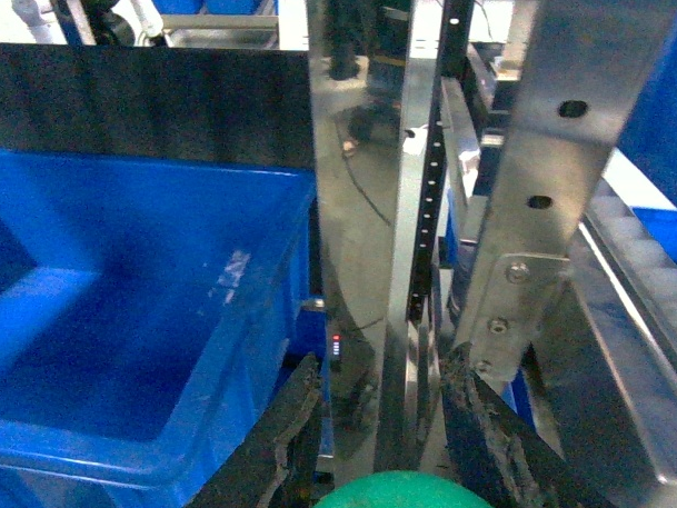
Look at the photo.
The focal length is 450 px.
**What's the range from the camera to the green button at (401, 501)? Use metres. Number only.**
0.069

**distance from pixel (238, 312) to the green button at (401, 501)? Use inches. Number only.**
9.5

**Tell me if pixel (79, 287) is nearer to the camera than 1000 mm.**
yes

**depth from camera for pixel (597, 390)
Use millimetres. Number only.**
212

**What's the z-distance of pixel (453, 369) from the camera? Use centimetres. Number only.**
9.3

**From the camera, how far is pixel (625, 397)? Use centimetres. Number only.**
18.9

